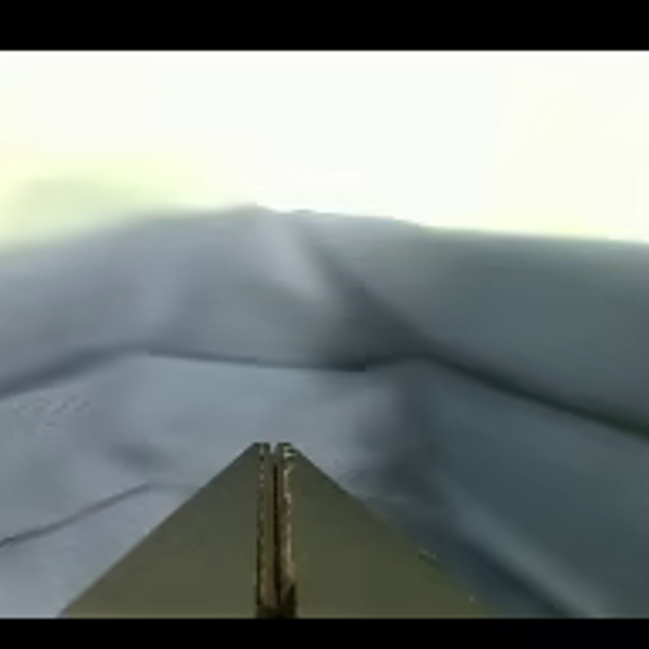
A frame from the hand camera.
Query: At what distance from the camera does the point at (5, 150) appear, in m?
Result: 0.205 metres or so.
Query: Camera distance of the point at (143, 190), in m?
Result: 0.236 metres from the camera.
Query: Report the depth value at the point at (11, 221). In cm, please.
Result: Somewhere near 21.1 centimetres.
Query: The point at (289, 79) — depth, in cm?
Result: Depth: 26.3 centimetres.
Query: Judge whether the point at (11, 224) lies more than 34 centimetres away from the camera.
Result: No.
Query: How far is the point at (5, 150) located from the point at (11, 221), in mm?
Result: Estimated: 18 millimetres.
